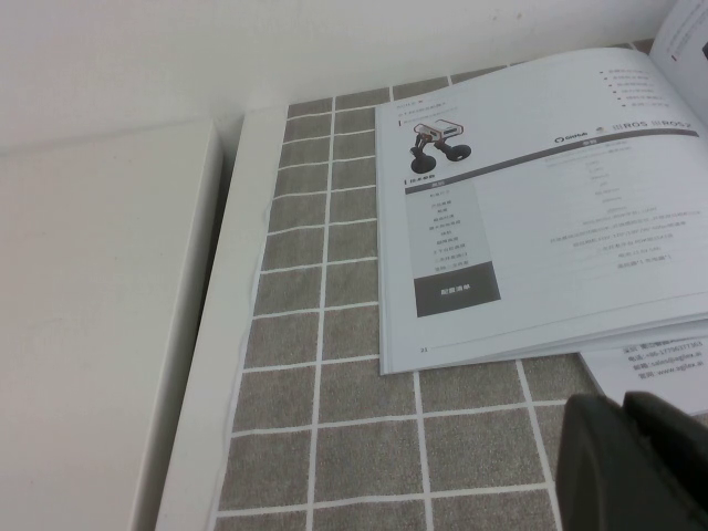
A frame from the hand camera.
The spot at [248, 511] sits 12 in from the camera.
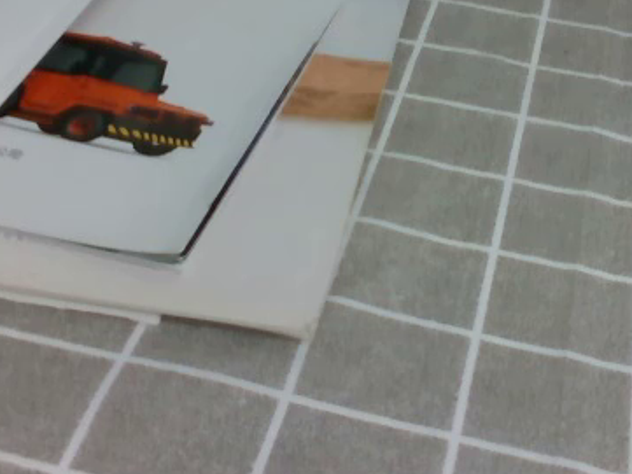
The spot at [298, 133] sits 15 in from the camera.
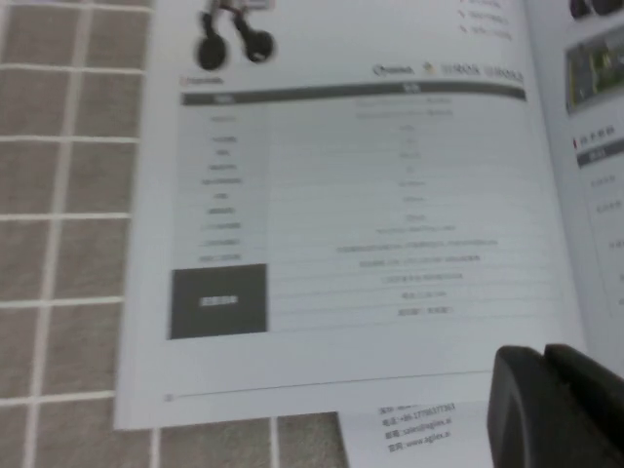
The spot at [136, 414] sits 10 in from the camera.
